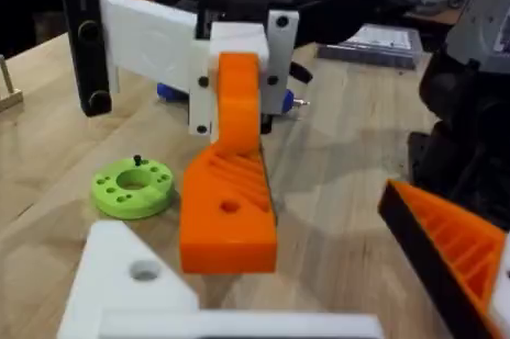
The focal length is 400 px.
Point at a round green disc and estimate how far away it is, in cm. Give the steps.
Location: (131, 189)
Opposite edges: (91, 188), (173, 188)
Apparent size = 173 - 91 = 82 px
Physical size: about 8.6 cm
Depth = focal length * physical size / apparent size = 400 * 8.6 / 82 = 42.0 cm
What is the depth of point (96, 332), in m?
0.110
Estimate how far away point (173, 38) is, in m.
0.292
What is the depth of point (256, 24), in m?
0.245
